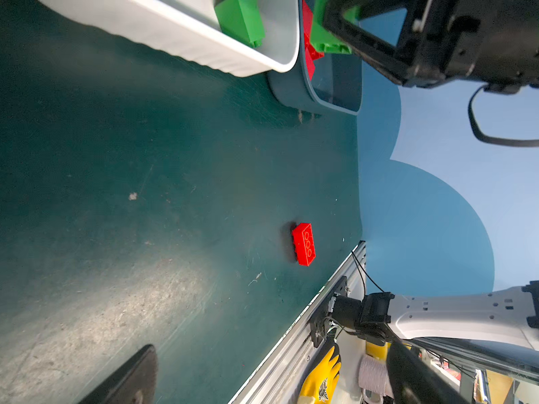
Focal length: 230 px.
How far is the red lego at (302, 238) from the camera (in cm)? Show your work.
Real span ≈ 6.9 cm
Opposite edges: (300, 223), (307, 265)
Apparent span = sqrt((307 - 300)^2 + (265 - 223)^2) = 43 px
Distance from the camera = focal length * real span / apparent span = 230 * 6.9 / 43 = 36.9 cm
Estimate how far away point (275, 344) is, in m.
0.365
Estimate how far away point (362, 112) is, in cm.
64.5
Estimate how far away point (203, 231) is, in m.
0.241
